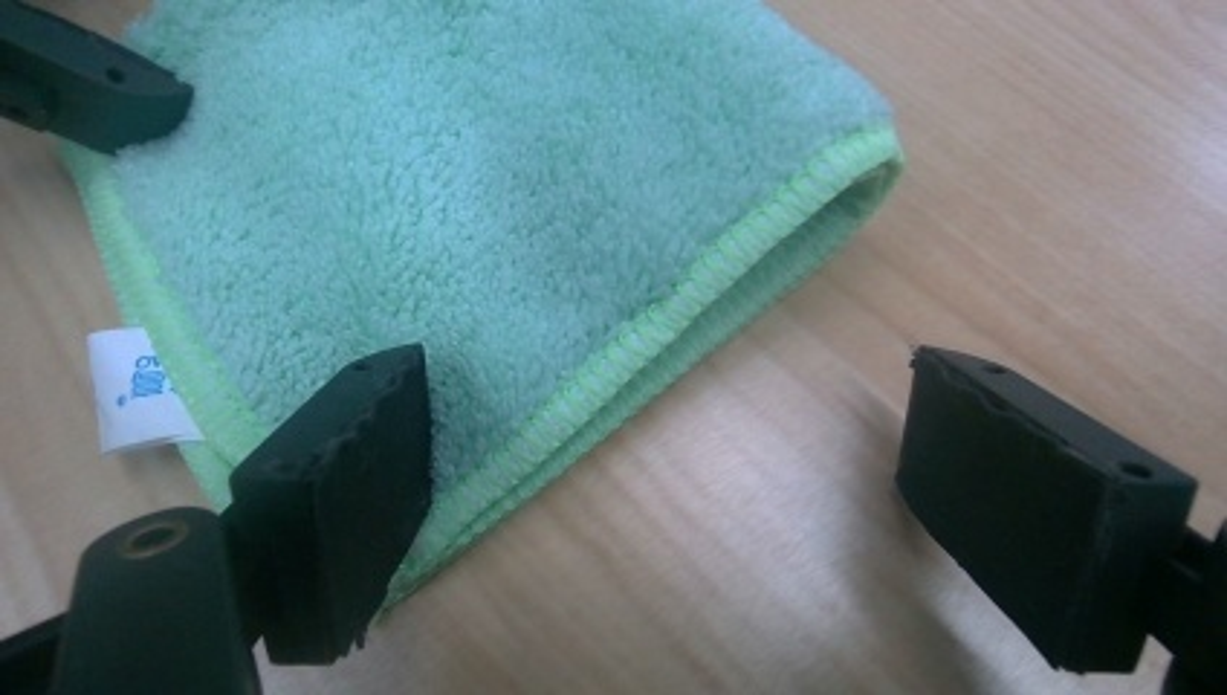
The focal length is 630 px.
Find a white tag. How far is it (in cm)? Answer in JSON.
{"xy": [143, 412], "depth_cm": 9.8}
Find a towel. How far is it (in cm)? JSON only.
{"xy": [525, 183], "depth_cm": 9.5}
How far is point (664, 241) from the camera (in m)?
0.087
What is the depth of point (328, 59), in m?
0.109
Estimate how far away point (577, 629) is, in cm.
9.5
